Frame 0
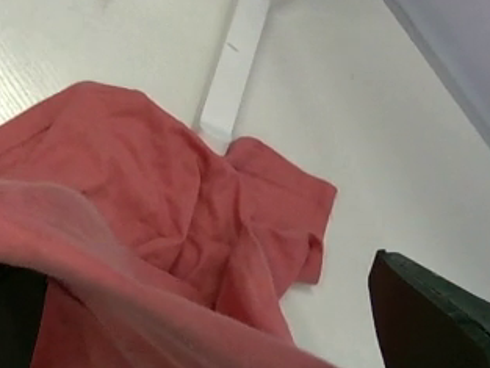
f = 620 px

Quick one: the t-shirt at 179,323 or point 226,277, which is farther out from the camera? Point 226,277.
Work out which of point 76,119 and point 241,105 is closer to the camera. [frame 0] Point 76,119.
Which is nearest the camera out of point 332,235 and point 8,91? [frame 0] Point 8,91.
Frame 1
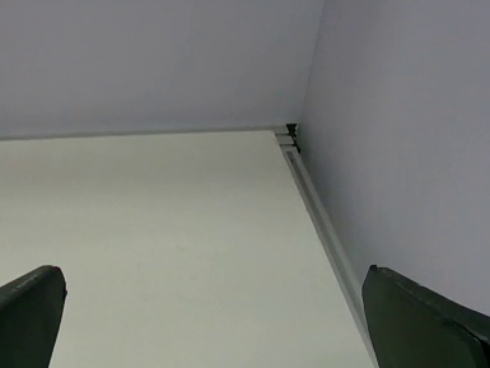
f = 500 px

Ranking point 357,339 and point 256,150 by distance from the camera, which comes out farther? Point 256,150.
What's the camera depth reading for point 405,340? ~117mm.
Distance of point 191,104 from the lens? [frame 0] ~513mm.
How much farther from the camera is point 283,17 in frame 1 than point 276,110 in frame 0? 193mm.
